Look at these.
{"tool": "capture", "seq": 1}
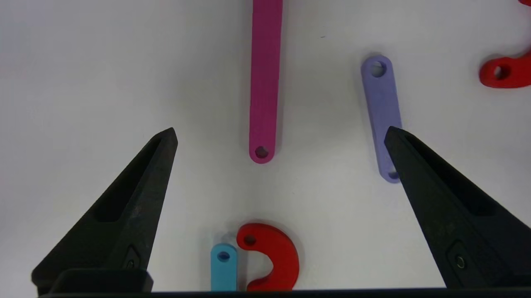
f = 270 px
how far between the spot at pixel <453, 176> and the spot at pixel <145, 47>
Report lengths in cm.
Straight line: 18.4 centimetres.
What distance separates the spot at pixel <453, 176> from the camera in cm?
The depth is 8.8 centimetres.
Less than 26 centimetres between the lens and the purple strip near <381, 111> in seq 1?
Yep
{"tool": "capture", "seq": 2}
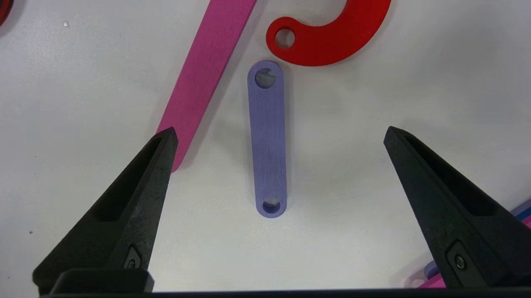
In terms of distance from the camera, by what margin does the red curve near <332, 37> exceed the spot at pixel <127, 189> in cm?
About 3.9 centimetres.
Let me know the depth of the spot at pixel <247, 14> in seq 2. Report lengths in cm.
Depth: 12.3 centimetres.
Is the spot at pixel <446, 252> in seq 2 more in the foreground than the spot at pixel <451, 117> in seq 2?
Yep
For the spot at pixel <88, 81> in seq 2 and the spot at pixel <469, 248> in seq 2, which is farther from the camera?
The spot at pixel <88, 81> in seq 2 is the farther one.
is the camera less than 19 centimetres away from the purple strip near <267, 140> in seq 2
Yep
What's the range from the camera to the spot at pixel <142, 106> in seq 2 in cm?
About 14.1 centimetres from the camera.
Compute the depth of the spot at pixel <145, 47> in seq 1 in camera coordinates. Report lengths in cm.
The spot at pixel <145, 47> in seq 1 sits about 17.8 centimetres away.
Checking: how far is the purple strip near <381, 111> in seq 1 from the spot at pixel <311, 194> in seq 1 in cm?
About 7.5 centimetres, straight-line.
